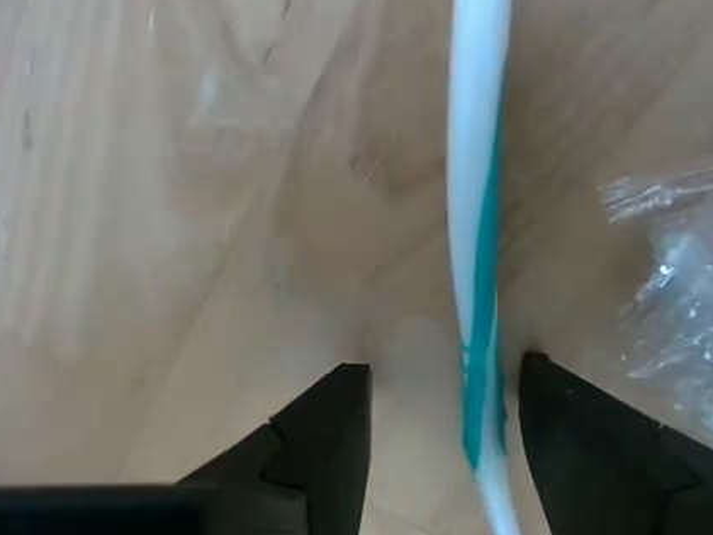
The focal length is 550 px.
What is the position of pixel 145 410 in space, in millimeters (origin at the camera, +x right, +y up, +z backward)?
(-47, -32, -124)

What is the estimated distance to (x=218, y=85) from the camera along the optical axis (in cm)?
9.4

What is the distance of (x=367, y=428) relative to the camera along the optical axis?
3.57 inches

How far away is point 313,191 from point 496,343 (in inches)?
1.78

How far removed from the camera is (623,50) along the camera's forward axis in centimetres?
8.5

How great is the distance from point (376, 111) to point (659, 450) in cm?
6.6

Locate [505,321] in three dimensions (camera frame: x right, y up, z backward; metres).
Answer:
(0.029, -0.011, -0.106)

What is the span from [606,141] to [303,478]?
2.83 inches

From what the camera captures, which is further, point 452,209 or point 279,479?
point 452,209

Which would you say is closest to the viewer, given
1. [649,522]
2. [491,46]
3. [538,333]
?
[649,522]

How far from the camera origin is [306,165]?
0.098 m

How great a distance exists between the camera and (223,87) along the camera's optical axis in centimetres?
9.4

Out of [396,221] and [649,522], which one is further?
[396,221]

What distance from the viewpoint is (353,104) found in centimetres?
9.3

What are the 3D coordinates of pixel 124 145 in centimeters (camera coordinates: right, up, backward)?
(-4.1, 2.2, -10.0)

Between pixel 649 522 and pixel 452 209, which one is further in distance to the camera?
pixel 452 209

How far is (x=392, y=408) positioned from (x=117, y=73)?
0.082 metres

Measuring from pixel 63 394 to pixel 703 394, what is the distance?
0.446 feet

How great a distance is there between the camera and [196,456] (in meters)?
0.128

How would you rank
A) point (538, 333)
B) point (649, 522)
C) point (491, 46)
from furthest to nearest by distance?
point (538, 333), point (491, 46), point (649, 522)

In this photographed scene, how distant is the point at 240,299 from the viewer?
0.111 meters

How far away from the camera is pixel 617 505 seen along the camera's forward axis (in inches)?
2.61

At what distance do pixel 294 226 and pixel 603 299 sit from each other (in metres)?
0.060
